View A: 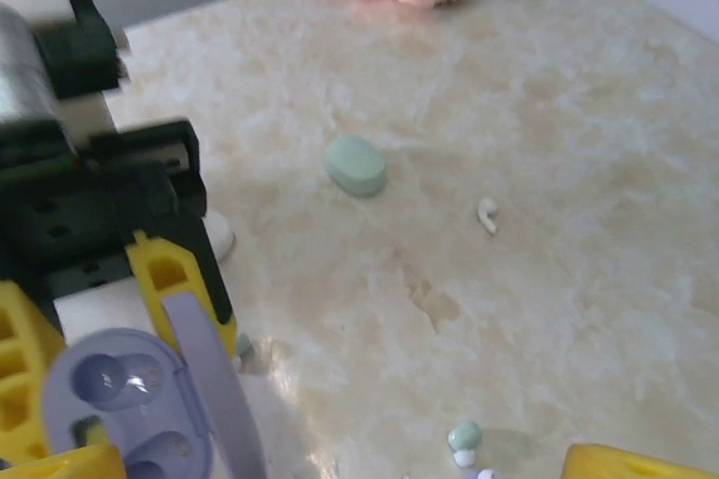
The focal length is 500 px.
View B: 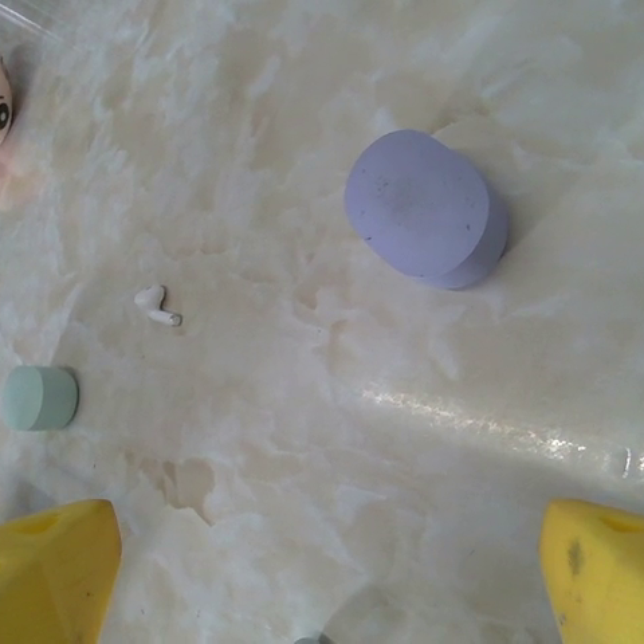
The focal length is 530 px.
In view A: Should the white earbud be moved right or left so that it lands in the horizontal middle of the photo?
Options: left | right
left
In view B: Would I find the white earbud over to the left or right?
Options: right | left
left
